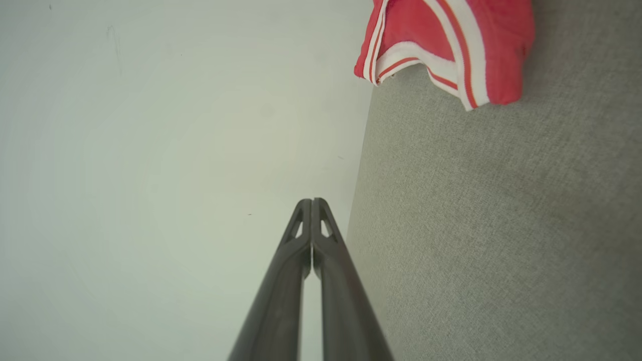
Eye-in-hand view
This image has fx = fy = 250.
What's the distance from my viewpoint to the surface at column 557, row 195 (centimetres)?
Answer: 12.8 cm
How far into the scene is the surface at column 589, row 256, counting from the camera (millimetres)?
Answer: 112 mm
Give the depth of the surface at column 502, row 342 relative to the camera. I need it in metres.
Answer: 0.155 m
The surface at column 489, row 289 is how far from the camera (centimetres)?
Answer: 16.8 cm
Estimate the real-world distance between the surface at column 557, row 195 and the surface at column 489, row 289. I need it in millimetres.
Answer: 77 mm
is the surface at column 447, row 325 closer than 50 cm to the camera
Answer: yes
